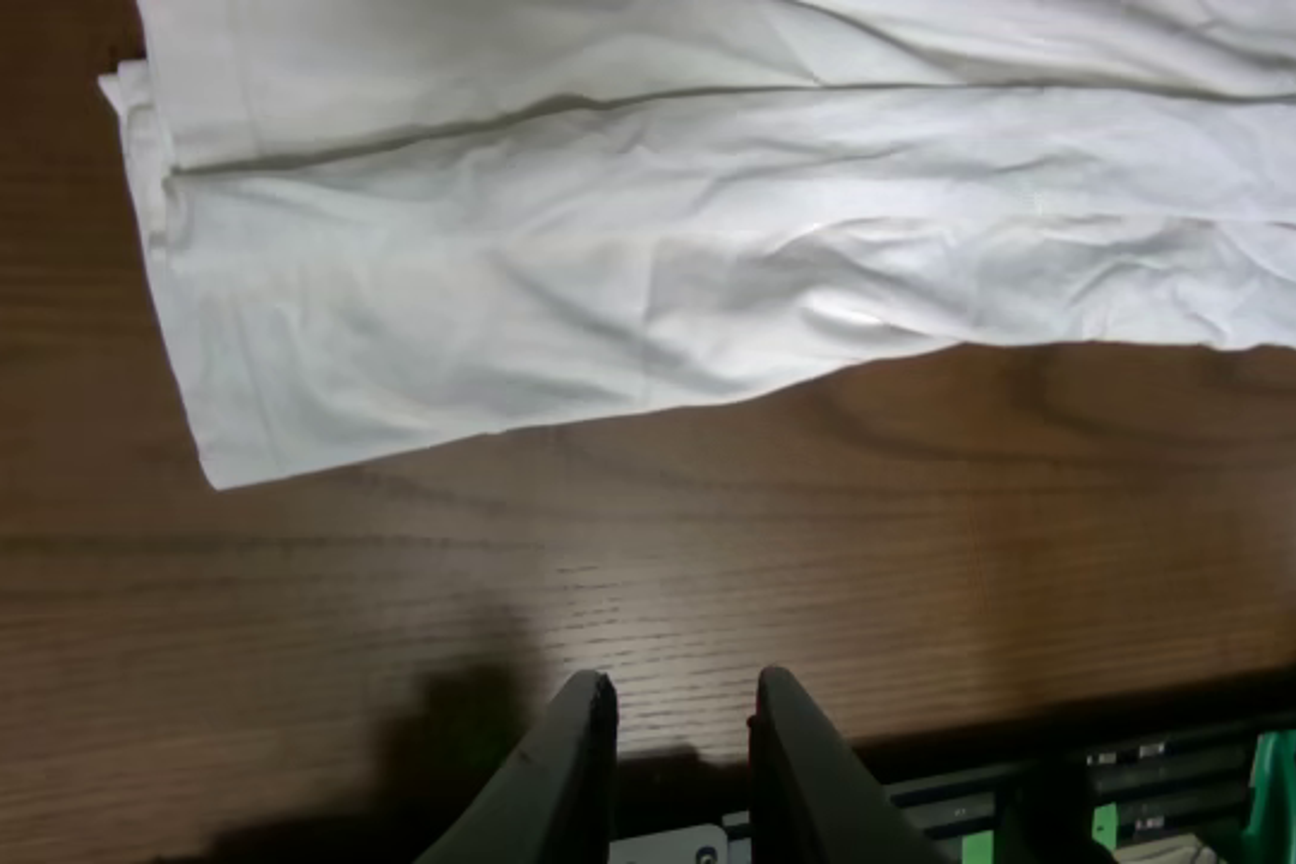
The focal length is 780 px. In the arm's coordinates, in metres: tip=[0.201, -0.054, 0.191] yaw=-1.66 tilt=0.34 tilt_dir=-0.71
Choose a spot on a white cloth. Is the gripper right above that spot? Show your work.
White cloth: pixel (656, 253)
Where the gripper would land: (553, 426)
Gap right in the image ≈ 0.037 m
Gap up in the image ≈ 0.064 m
Image right, in the arm's axes = (cos(yaw), sin(yaw)) = (cos(-1.66), sin(-1.66)) = (-0.089, -0.996)
Image up, in the arm's axes = (-sin(yaw), cos(yaw)) = (0.996, -0.089)
Move = gap right × image right + gap up × image up = 0.037 × (-0.089, -0.996) + 0.064 × (0.996, -0.089) = (0.060, -0.043) m
Target = tip + move = (0.201, -0.054) + (0.060, -0.043) = (0.261, -0.097) m
Length of the move = √(0.060² + (-0.043)²) = 0.074 m
Lined up (within 0.02 m)? 0.074 ≥ 0.02, so no
